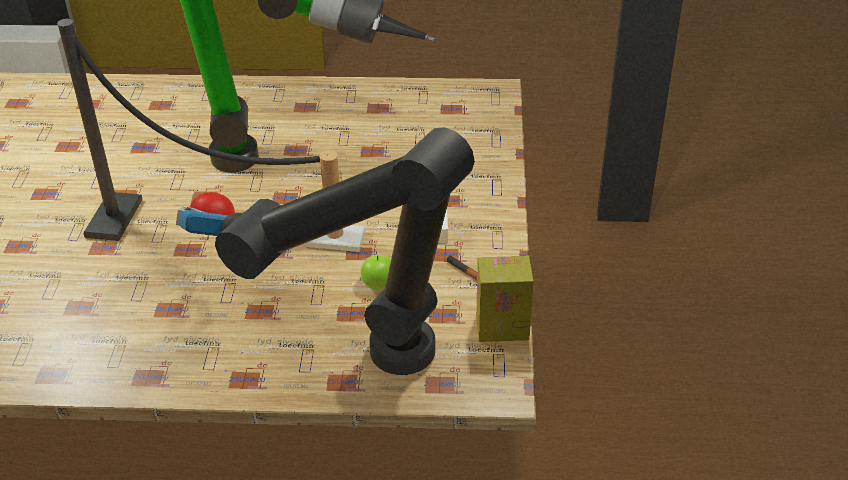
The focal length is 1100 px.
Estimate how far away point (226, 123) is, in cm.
204.8
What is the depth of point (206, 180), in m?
2.10
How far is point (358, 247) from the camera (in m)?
1.93
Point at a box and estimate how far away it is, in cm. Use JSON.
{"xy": [504, 298], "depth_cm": 170.4}
